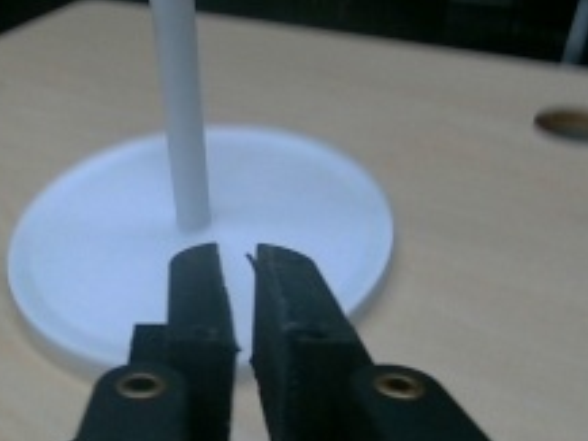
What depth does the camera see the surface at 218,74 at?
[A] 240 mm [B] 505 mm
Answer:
B
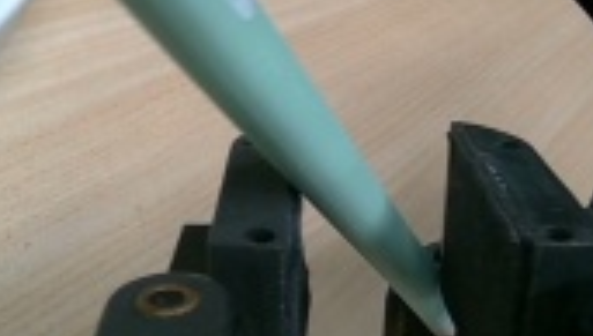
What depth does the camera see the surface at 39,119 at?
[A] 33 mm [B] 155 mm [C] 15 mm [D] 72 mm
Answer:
B
